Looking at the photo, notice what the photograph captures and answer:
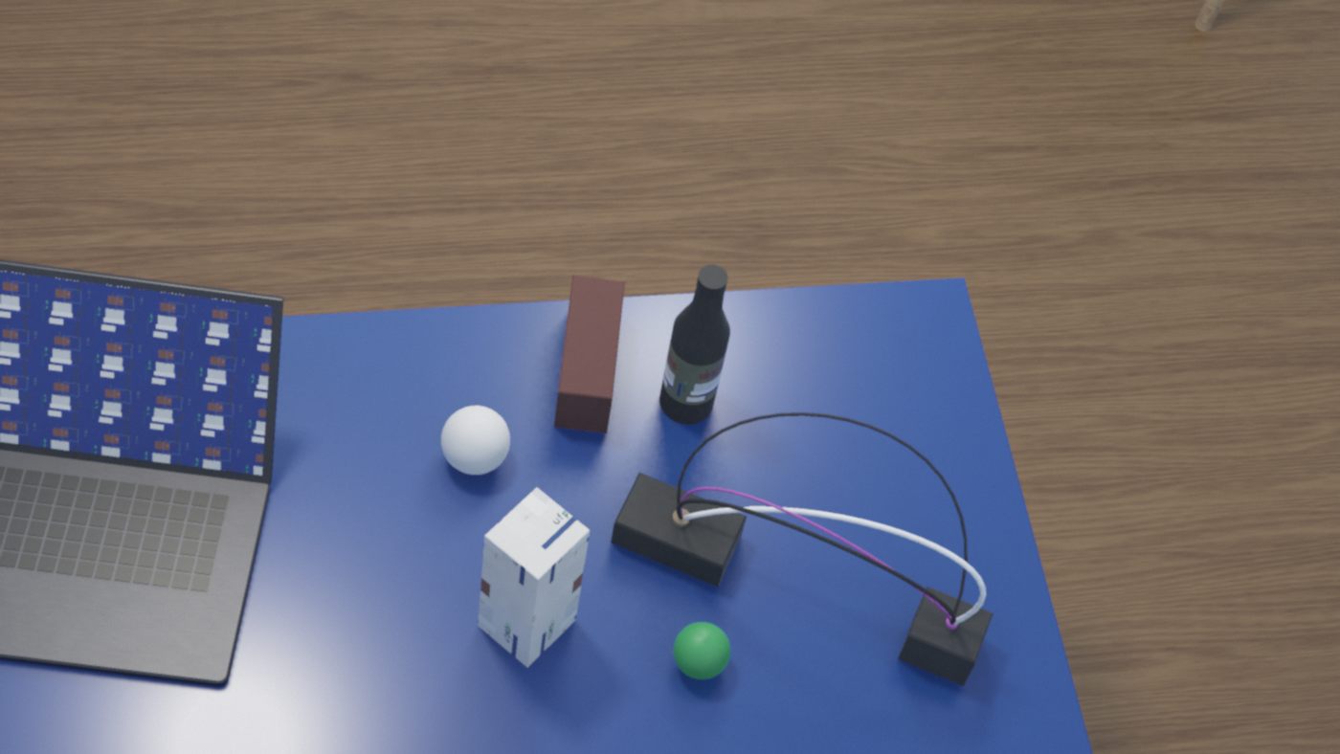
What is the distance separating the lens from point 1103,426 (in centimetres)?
321.4

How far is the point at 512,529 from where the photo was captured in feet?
6.534

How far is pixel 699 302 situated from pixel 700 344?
0.055 meters

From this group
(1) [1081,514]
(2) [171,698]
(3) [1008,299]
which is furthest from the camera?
(3) [1008,299]

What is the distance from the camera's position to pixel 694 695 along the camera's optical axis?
2125 mm

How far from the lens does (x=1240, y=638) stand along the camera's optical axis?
303.8 cm

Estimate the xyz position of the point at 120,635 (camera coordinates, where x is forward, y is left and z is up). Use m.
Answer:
(2.079, 0.537, -0.253)

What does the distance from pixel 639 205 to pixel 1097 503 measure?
844mm

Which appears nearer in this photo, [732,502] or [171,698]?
[171,698]

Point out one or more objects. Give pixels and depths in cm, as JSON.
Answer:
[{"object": "bottle", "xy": [697, 351], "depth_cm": 218.4}]

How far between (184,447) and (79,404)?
4.41 inches

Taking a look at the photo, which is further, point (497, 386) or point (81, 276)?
point (497, 386)

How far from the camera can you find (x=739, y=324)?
2380mm

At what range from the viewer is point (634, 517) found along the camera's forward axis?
7.144ft

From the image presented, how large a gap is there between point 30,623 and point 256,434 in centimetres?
28.7

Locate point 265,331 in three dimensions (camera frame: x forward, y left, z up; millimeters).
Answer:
(2115, 402, 45)

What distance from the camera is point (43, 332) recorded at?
2120mm

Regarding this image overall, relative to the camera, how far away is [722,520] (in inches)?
86.10
